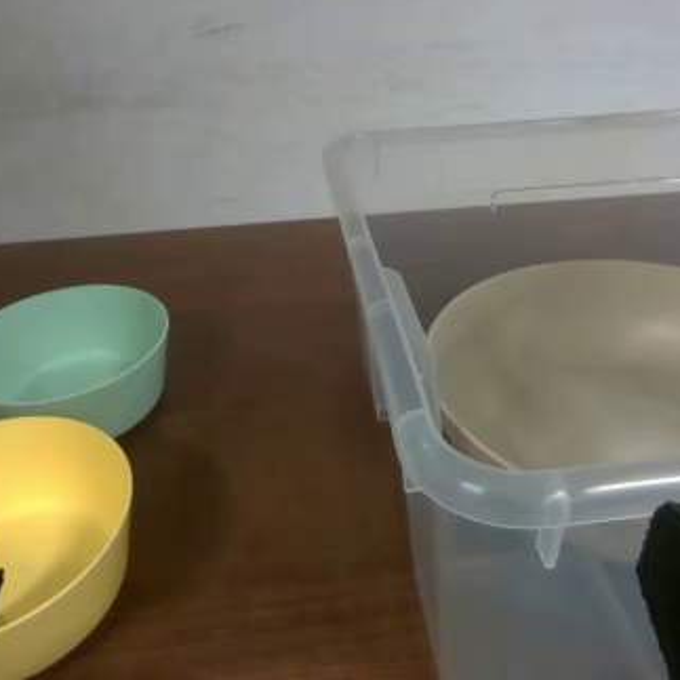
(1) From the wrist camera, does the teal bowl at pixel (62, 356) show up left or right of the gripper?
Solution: Left.
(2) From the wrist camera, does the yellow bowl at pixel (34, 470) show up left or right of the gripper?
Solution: Left.
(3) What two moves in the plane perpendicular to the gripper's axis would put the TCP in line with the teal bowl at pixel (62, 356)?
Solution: 16.3 centimetres to the left / 14.5 centimetres down.
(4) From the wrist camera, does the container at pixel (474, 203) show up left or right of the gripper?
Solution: Right.
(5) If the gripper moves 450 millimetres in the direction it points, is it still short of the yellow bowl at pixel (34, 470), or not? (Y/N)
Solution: N.
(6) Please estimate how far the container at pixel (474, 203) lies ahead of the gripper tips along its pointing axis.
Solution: ~31.1 centimetres.
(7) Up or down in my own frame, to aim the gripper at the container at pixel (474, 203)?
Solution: Down.
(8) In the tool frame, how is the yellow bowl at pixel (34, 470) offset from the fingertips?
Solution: 13.4 centimetres to the left / 13.7 centimetres down / 17.9 centimetres forward.
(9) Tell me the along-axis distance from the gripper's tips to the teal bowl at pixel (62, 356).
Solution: ~29.5 centimetres.
